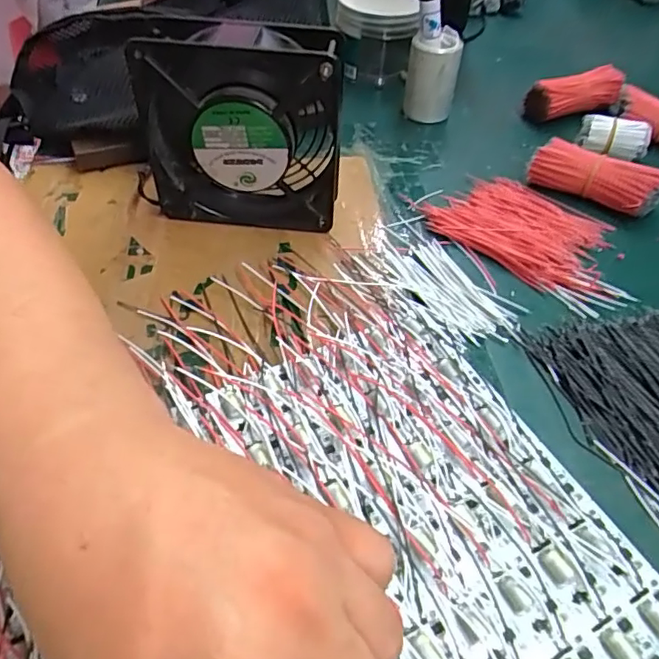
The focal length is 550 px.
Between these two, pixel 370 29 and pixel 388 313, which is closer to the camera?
pixel 388 313

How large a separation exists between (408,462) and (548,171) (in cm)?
26.8

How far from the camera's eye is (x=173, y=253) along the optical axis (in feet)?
1.215

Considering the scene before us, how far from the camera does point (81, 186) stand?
413mm

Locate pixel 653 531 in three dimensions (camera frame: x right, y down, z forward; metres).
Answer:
(0.149, 0.093, 0.254)

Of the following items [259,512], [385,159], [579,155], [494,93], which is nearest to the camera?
[259,512]

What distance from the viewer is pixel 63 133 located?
16.80 inches

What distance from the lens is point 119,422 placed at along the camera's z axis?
168 mm

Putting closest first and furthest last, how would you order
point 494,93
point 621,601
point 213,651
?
point 213,651 → point 621,601 → point 494,93

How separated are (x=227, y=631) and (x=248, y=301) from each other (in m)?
0.227

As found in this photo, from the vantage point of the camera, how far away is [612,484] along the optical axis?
0.887 ft

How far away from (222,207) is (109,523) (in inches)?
11.19

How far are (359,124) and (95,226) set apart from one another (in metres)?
0.243

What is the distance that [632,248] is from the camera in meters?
0.386

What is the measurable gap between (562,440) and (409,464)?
0.085 metres

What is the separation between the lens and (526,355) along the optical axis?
0.323 meters

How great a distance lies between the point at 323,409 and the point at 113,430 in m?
0.137

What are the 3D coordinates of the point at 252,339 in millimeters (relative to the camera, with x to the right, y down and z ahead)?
(-44, 6, 319)

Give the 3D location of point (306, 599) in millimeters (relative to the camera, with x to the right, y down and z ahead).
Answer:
(-6, 69, 141)

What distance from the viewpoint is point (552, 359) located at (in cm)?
31.7

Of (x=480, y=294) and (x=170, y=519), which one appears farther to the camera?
(x=480, y=294)

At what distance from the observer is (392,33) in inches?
19.62
